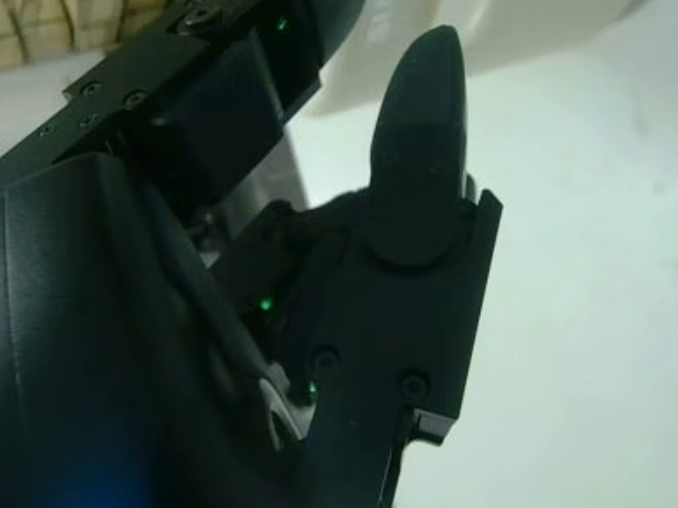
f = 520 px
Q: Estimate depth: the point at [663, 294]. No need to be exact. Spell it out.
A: Twenty-seven centimetres
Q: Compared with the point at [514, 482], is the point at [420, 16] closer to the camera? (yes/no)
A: Yes
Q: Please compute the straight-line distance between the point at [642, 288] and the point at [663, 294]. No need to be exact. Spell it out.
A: One centimetre
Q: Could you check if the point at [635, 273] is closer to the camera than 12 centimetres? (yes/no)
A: No
